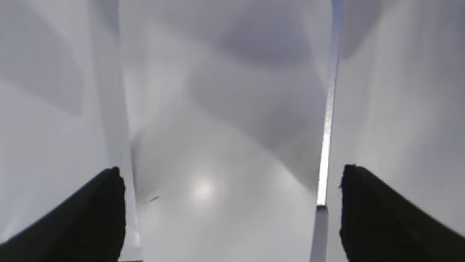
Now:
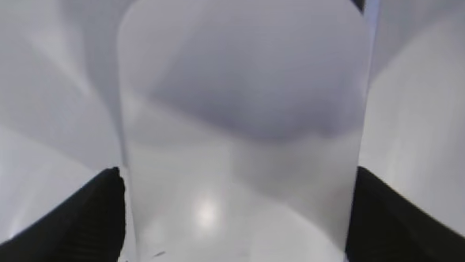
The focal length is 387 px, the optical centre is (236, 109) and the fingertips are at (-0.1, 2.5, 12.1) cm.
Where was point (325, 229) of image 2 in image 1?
[299, 174]
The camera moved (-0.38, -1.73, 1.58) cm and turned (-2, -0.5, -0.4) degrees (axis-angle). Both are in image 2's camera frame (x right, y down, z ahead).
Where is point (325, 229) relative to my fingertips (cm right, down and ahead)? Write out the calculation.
Same point in image 1: (299, 174)
Lens distortion: small
Corrected for the turn = (299, 174) rotated by (2, 0.5, 0.4) degrees = (302, 161)
Disparity in y = 161 - 229 = -68 px
Pixels from centre = 161 - 109 = 52 px
Depth = (focal length * move down - pixels from centre * move ahead) / disparity = (387 * (-1.73) - 52 * 1.58) / (-68) = (-669.51 - 82.16) / (-68) = -751.67 / (-68) = 11.1 cm
Right of the camera = (x - centre x) * depth / focal length = (325 - 236) * 11.1 / 387 = 2.6 cm
Down from the camera = (y - centre y) * depth / focal length = (229 - 109) * 11.1 / 387 = 3.4 cm
From the fingertips = (right, down, depth) - fingertips = (2.6, 3.4, 11.1) - (-0.1, 2.5, 12.1) = (2.7, 0.9, -1.0) cm
Would closing now pinch that exact spot? maybe
